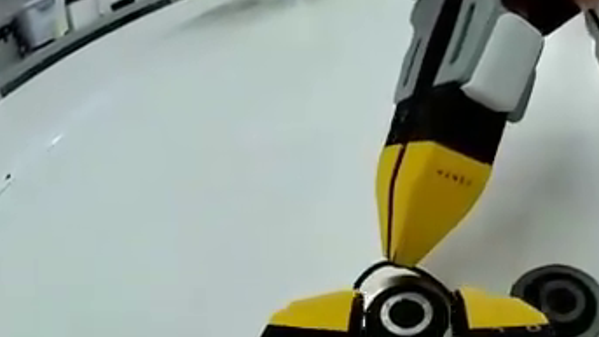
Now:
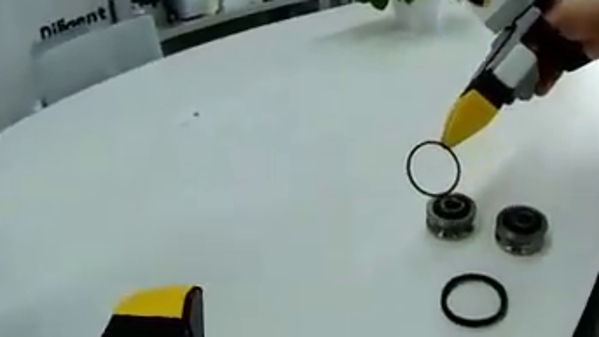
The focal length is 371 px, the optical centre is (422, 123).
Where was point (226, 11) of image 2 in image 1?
[75, 30]
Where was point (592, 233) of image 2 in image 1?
out of view
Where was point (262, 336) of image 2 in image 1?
out of view
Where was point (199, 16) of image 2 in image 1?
[49, 42]
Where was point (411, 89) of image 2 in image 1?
[273, 78]
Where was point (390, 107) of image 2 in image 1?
[245, 112]
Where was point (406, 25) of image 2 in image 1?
out of view
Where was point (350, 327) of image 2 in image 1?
out of view
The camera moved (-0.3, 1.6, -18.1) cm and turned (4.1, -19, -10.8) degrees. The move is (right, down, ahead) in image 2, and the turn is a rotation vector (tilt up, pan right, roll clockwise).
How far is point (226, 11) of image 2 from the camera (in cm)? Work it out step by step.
In image 1: (75, 30)
Lens distortion: too large to triangulate
Depth: about 211.5 cm
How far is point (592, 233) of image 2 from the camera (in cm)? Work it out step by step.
In image 1: out of view, so can't triangulate
Depth: about 28.5 cm
